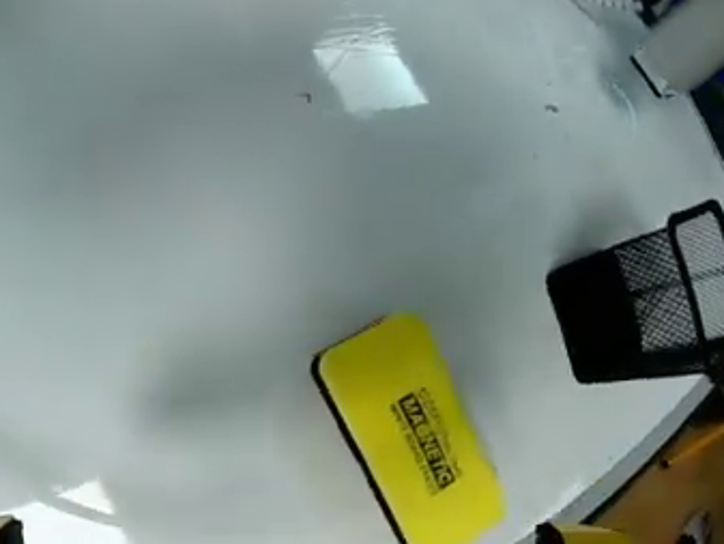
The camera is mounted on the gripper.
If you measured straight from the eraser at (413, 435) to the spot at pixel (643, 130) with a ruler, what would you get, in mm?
approximately 357 mm
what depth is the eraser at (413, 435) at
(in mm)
approximately 182 mm
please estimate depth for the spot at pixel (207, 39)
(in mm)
approximately 230 mm
